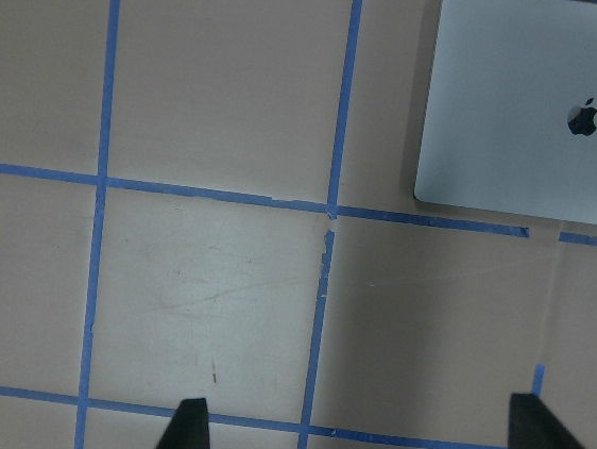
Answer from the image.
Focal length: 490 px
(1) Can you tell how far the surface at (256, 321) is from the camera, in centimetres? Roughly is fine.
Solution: 52
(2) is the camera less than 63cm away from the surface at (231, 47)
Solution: Yes.
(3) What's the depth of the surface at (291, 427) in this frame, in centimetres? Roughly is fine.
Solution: 53
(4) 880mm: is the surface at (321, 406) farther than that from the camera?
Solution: No.
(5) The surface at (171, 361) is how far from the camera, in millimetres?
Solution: 530
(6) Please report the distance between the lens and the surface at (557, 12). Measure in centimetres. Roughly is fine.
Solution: 47
